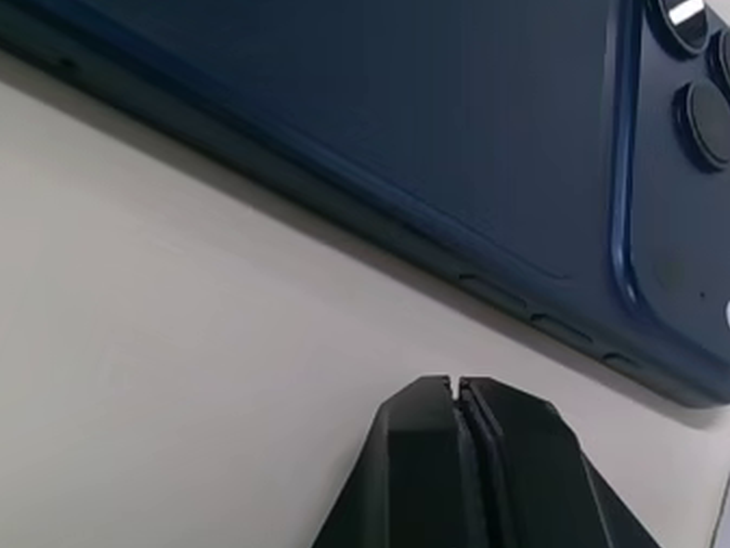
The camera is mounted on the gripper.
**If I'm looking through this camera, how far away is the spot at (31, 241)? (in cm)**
8.2 cm

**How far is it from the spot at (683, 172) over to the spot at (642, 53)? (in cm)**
2.1 cm

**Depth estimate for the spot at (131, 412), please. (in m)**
0.083 m

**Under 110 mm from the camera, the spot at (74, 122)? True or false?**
True

